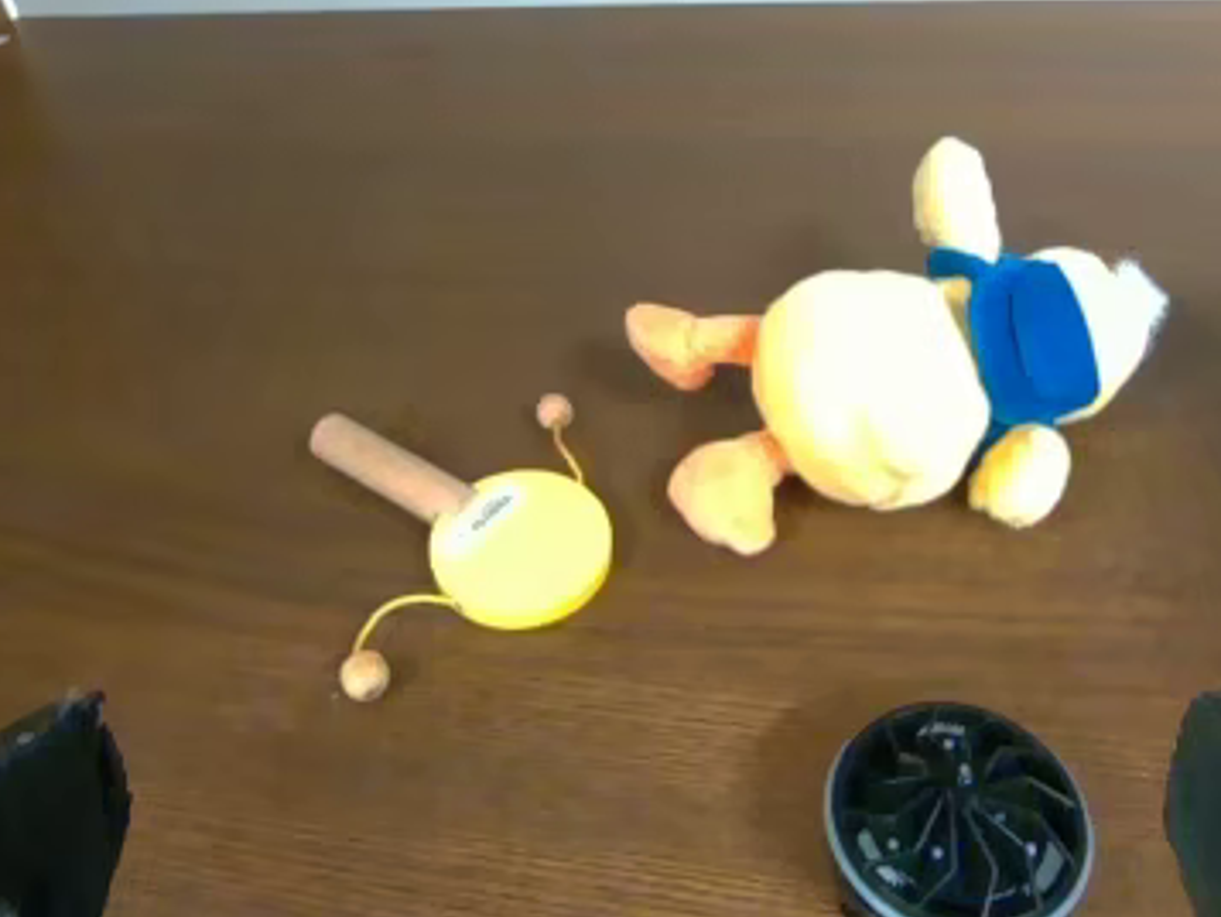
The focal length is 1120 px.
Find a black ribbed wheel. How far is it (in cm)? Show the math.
Pixel: (959, 819)
Endpoints: (829, 840), (1092, 840)
Span in the image = 1092 - 829 = 263 px
Real span: about 5.1 cm
Depth = focal length * real span / span in the image = 1120 * 5.1 / 263 = 21.7 cm
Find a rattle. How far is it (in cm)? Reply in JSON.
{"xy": [518, 528], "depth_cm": 30.8}
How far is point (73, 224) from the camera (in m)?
0.49
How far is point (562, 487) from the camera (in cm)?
31.9
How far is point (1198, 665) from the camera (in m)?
0.27
